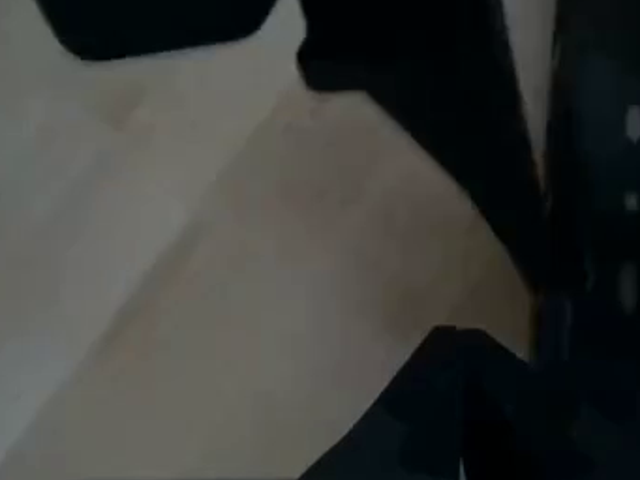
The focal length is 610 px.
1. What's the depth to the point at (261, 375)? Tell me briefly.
The camera is 174 millimeters from the point at (261, 375).
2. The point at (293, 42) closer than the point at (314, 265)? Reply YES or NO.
NO
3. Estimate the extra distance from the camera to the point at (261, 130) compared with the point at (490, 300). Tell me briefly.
I'd say 39 millimeters.
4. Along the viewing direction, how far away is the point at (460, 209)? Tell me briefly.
The camera is 176 millimeters from the point at (460, 209).
